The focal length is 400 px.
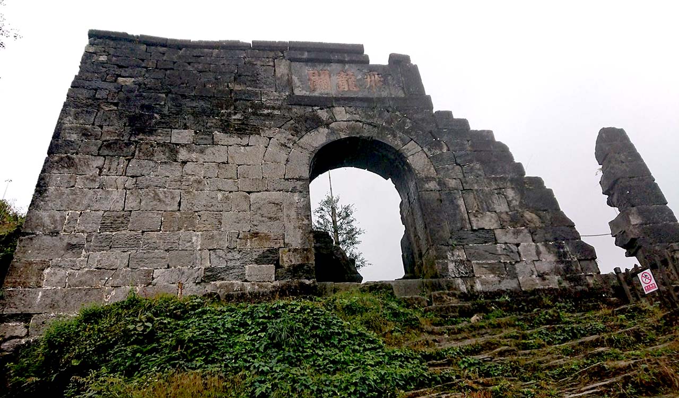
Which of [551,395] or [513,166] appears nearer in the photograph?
[551,395]

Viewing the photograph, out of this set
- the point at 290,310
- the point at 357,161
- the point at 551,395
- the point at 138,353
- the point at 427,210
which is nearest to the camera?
the point at 551,395

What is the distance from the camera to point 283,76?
8148 mm

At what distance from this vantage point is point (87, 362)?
4.30 m

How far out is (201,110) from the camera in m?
7.31

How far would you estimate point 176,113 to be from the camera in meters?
7.21

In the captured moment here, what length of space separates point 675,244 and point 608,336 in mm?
3284

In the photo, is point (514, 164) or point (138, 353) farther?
point (514, 164)

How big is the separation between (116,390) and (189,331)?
1.02 m

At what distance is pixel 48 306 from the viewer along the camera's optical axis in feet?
17.1

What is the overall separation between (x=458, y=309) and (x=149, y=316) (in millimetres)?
4124

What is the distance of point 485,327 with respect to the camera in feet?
17.6

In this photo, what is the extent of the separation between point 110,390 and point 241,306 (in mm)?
1824

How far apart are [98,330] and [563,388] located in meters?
5.03

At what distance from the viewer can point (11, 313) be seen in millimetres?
5105

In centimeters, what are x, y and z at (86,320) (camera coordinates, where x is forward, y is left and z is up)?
(482, 307, -148)

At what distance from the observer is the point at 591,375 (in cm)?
395

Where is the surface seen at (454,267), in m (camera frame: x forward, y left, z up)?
(6.40, -1.85, -1.11)

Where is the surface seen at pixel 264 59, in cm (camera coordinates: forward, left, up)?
(831, 156, 292)

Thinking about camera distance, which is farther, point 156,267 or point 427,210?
point 427,210

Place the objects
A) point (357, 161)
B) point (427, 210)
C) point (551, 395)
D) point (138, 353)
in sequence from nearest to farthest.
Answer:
1. point (551, 395)
2. point (138, 353)
3. point (427, 210)
4. point (357, 161)

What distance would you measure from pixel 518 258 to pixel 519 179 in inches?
65.0

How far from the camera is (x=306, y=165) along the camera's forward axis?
7047 mm
